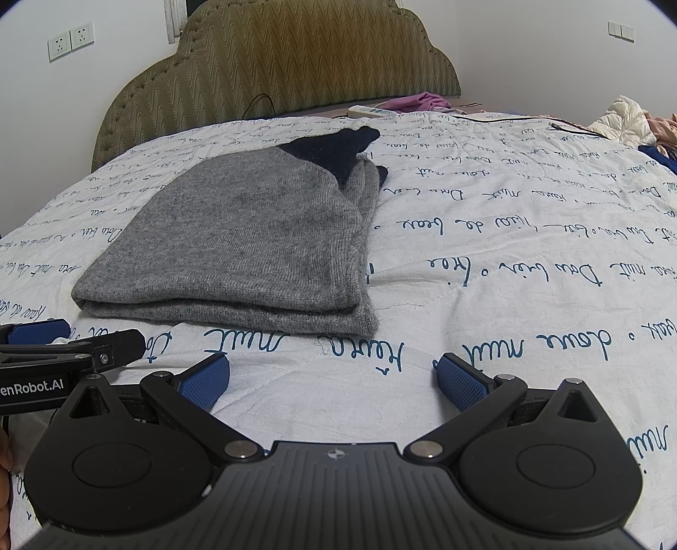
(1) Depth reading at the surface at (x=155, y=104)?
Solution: Around 0.784 metres
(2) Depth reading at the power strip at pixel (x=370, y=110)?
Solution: Around 0.882 metres
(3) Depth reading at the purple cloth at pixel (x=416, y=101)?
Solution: Around 0.871 metres
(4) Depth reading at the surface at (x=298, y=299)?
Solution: Around 0.149 metres
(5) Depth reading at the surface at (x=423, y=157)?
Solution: Around 0.379 metres
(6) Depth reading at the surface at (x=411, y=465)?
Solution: Around 0.052 metres
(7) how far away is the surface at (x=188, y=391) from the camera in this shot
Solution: Around 0.091 metres
